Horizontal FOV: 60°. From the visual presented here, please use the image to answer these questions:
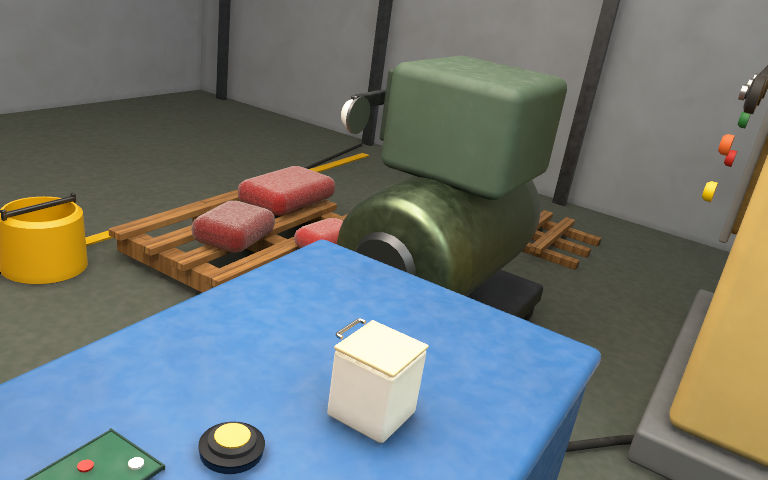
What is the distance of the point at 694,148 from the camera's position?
4.600 meters

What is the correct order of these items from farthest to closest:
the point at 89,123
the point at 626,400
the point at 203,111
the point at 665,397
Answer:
the point at 203,111
the point at 89,123
the point at 626,400
the point at 665,397

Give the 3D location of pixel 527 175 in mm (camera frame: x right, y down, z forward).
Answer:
(591, -266, 2724)

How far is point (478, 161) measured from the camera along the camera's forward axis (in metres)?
2.514

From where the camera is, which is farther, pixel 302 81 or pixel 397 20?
pixel 302 81

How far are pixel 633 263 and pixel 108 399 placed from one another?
12.236ft

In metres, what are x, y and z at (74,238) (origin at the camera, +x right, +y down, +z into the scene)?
(-1.440, -0.007, 3.076)

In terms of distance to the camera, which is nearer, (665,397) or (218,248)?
(665,397)

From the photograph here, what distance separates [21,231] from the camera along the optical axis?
2.926 meters

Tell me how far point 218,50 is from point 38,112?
5.962ft

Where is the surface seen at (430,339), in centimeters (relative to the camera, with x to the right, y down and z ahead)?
(10.2, 21.9, 145.4)

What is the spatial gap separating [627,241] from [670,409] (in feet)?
7.566

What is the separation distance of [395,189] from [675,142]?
2.957m

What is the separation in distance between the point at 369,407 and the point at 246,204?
2450mm

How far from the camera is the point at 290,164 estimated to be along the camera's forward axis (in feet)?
16.791

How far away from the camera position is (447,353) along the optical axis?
141.2 centimetres

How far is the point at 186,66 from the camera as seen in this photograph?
264.76 inches

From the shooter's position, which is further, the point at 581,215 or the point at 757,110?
the point at 581,215

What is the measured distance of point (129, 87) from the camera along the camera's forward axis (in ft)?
20.434

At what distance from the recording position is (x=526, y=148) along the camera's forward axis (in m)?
2.596

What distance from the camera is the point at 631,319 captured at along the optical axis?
138.69 inches

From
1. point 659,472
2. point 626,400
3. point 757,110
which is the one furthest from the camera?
point 757,110

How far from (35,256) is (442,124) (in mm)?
1917
